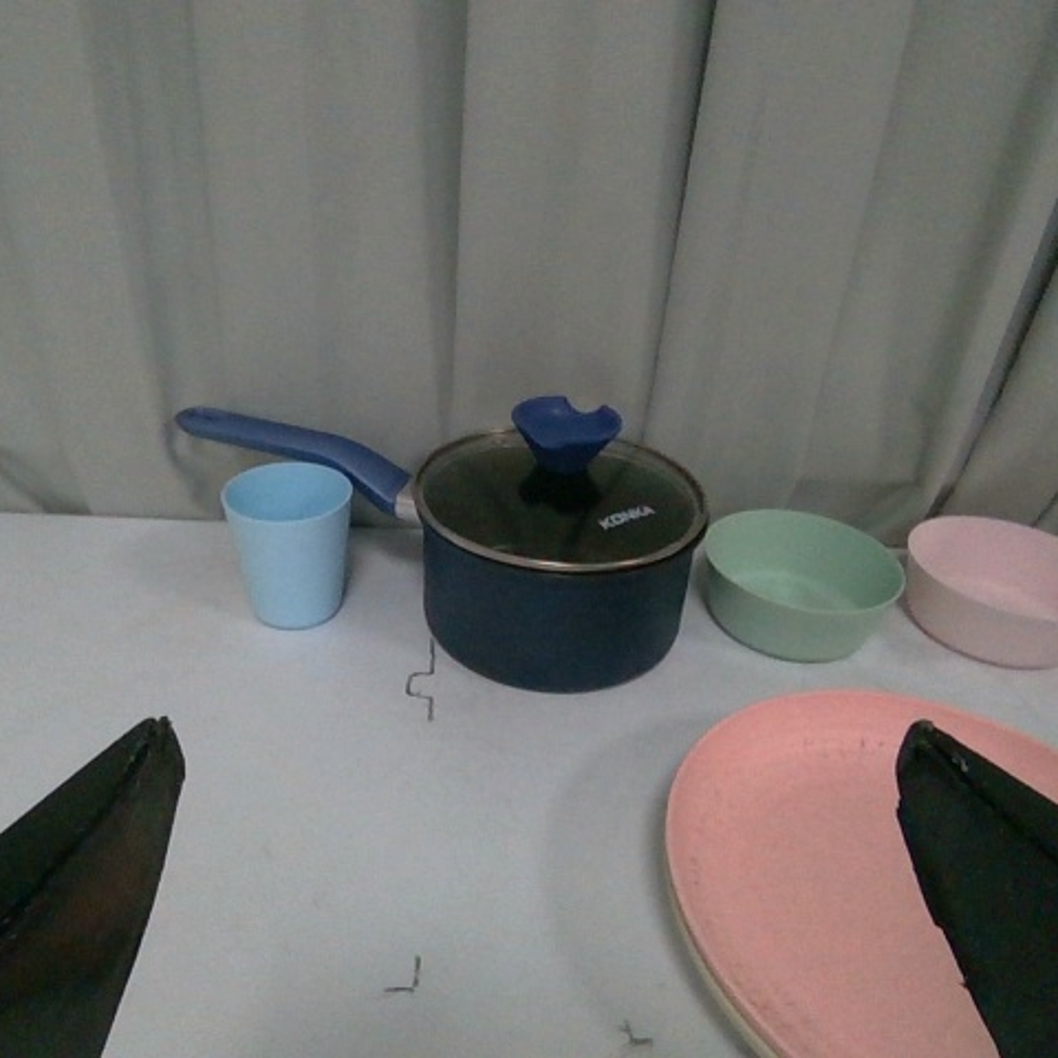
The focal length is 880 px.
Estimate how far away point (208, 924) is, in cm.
36.9
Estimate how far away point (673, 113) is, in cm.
46.9
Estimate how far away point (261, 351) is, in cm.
55.6
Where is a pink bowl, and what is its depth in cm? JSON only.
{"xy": [986, 611], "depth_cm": 51.5}
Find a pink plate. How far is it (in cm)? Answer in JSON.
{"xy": [816, 937], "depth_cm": 35.9}
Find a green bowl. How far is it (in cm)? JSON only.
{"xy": [801, 585], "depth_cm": 59.8}
